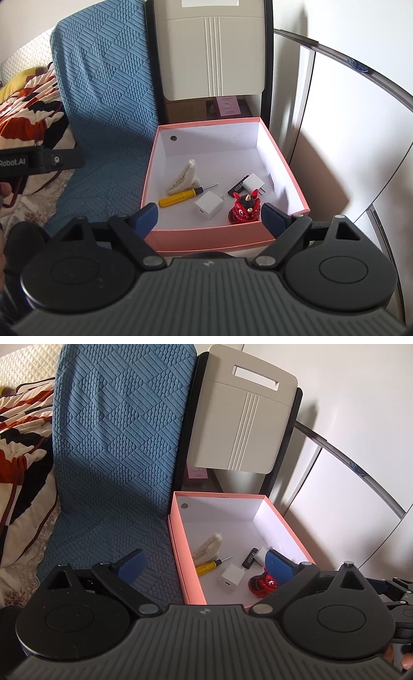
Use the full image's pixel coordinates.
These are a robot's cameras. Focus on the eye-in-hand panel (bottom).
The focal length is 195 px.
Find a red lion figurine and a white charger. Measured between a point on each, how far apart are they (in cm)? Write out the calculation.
Red lion figurine: pixel (263, 583), depth ~ 44.7 cm
White charger: pixel (232, 574), depth ~ 45.9 cm
Offset in the image plane ~ 8.3 cm
Depth offset = 45.9 - 44.7 = 1.2 cm
Distance = sqrt(offset in the image plane**2 + depth offset**2) = sqrt(8.3**2 + 1.2**2) = 8.4 cm
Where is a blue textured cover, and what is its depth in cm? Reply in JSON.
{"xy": [113, 448], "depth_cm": 43.7}
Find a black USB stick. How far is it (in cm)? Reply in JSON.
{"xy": [249, 557], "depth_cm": 52.8}
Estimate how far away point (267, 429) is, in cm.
50.4
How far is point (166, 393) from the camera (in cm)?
38.9
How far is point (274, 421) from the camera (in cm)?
49.3
